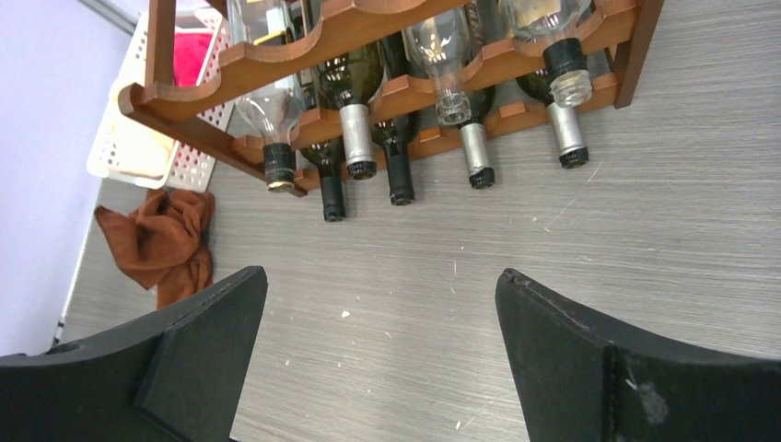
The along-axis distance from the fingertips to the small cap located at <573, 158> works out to twenty-three centimetres.
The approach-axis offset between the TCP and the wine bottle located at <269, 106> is twenty-eight centimetres.
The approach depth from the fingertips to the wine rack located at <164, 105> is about twenty-two centimetres.
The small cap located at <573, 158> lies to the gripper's right.
